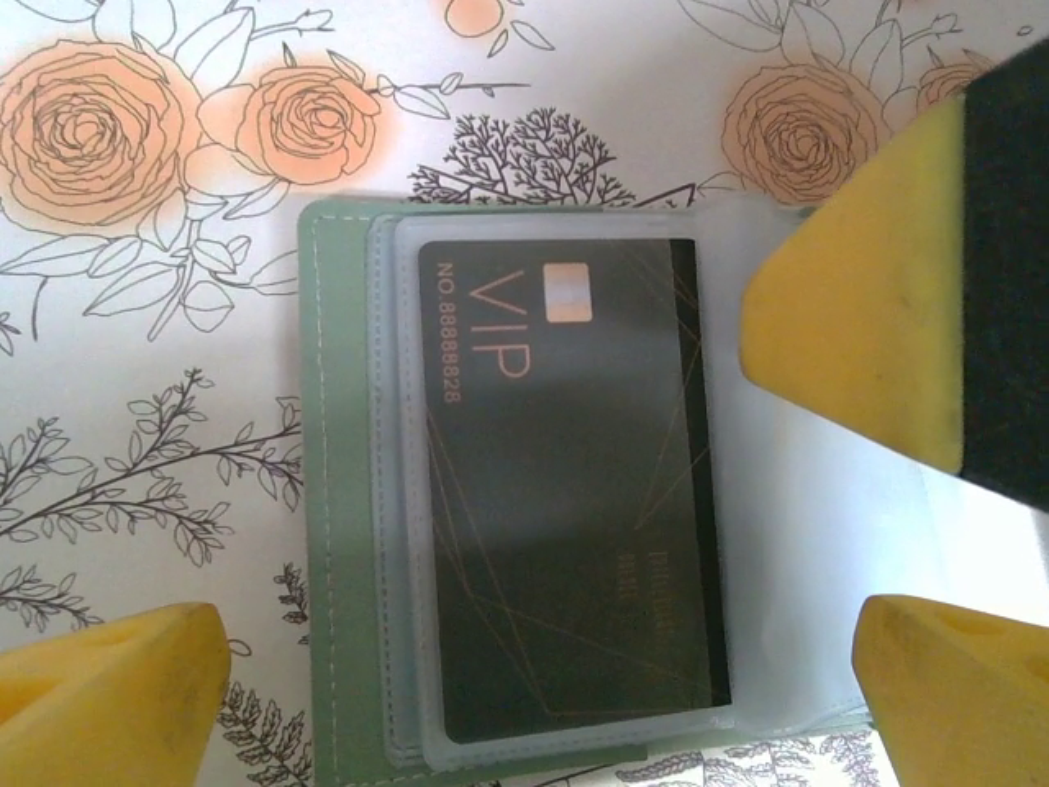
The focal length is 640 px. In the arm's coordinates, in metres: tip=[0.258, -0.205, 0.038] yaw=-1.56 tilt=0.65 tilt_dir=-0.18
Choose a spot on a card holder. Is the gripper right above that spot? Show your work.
Card holder: at (336, 492)
Spot straight below the gripper: (529, 613)
Gap right in the picture: about -0.034 m
Gap up in the picture: about 0.020 m
Picture right, in the arm's axes = (cos(yaw), sin(yaw)) = (cos(-1.56), sin(-1.56)) = (0.011, -1.000)
Picture up, in the arm's axes = (-sin(yaw), cos(yaw)) = (1.000, 0.011)
Move = gap right * picture right + gap up * picture up = -0.034 * (0.011, -1.000) + 0.020 * (1.000, 0.011) = (0.020, 0.034) m
New position = tip + move = (0.258, -0.205) + (0.020, 0.034) = (0.278, -0.171) m
Length of the move = sqrt(0.020^2 + 0.034^2) = 0.039 m
Lined up (within 0.02 m)? 0.039 >= 0.02, so no
